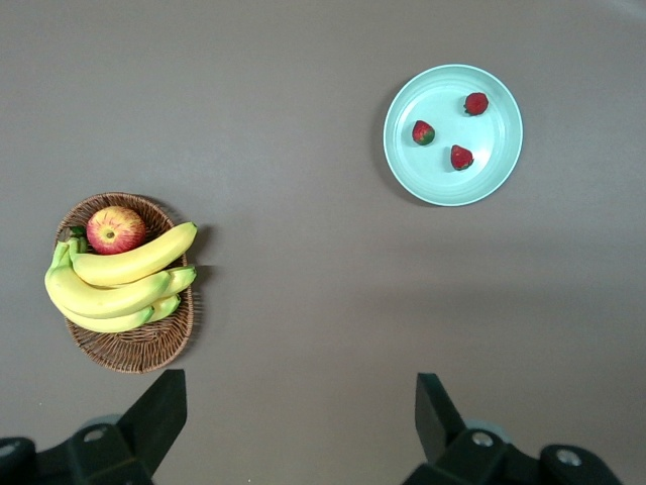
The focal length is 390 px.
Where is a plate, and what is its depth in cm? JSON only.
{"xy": [431, 98], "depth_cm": 57.0}
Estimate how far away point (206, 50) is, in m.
0.576
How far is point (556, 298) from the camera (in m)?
0.602
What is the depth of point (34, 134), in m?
0.596
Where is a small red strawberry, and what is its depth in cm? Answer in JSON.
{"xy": [476, 103], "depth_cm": 54.9}
